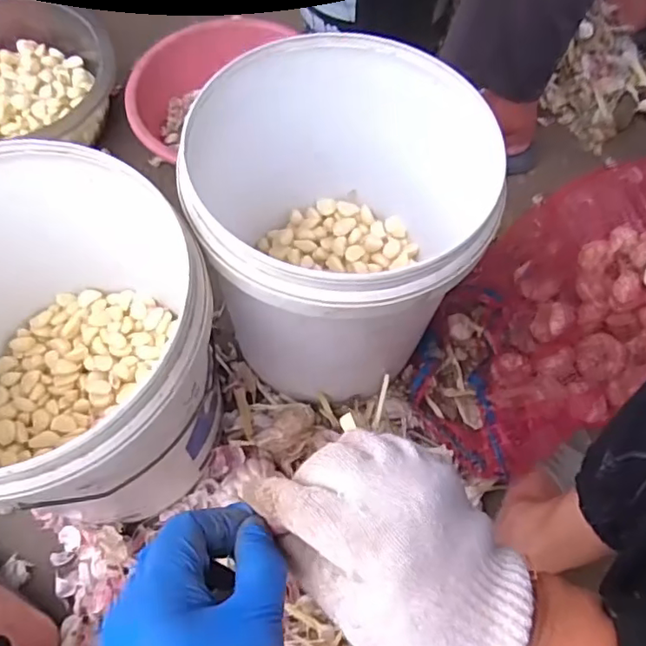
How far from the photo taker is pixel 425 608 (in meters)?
0.252

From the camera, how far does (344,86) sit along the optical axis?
24.64 inches

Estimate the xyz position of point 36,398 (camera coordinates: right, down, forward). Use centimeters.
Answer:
(-33.7, 8.9, 67.1)

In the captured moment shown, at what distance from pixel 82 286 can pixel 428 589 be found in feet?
1.938

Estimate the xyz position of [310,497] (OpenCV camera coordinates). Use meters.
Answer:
(-0.006, 0.086, 0.281)

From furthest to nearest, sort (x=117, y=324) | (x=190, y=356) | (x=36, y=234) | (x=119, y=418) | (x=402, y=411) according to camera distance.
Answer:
(x=402, y=411) → (x=117, y=324) → (x=36, y=234) → (x=190, y=356) → (x=119, y=418)

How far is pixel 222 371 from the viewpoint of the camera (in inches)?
31.34

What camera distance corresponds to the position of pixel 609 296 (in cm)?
80.4

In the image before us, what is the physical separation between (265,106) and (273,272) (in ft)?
0.808

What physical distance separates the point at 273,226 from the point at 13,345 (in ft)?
1.194

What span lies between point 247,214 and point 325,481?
53.9 centimetres

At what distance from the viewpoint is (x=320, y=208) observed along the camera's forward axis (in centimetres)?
80.7

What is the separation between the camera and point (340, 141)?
69.1 centimetres

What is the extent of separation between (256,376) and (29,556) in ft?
1.143

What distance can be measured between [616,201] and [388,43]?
417mm

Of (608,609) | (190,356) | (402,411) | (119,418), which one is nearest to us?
(608,609)

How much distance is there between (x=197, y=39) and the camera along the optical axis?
951 mm

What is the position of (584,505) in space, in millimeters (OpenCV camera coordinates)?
(246, 172, 535)

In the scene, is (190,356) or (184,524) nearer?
(184,524)

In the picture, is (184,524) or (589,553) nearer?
(184,524)

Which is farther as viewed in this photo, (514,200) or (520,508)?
(514,200)

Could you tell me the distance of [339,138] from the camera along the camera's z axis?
0.687m

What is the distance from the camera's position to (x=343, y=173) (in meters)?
0.756
